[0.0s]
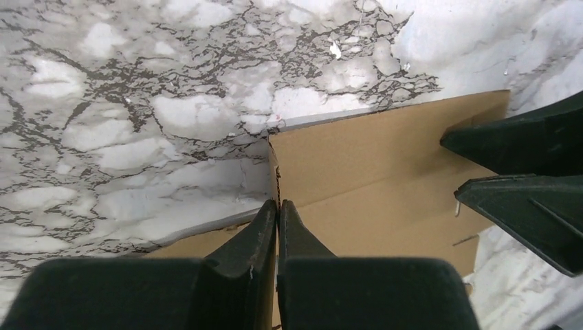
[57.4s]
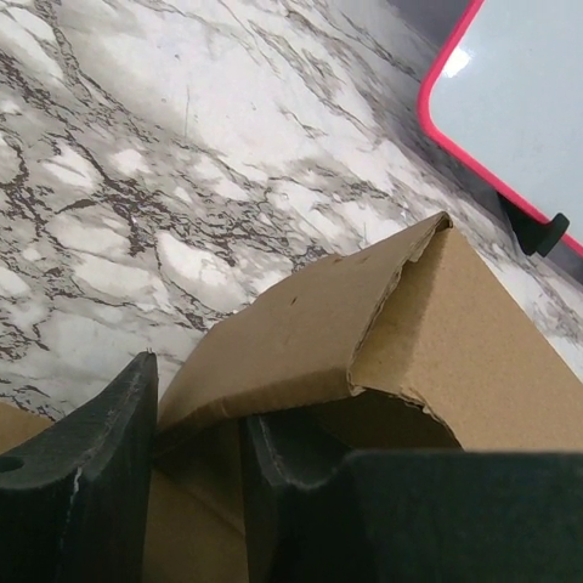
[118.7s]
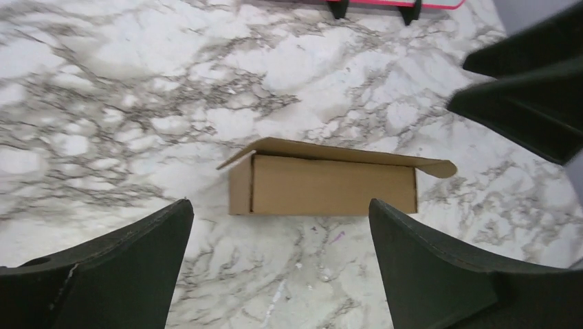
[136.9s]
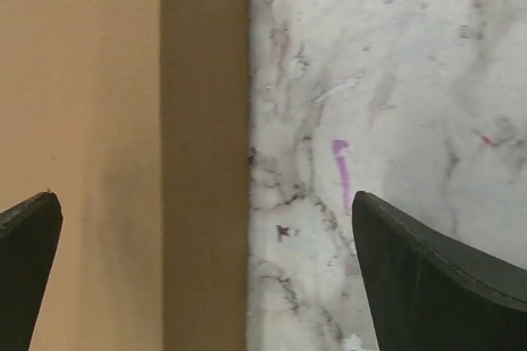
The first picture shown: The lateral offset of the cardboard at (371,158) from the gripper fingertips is 6.0 cm right.
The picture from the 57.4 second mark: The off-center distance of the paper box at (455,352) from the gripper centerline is 4.8 cm right.
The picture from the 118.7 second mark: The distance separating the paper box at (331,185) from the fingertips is 13.4 cm.
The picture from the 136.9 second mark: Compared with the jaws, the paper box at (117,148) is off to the left.
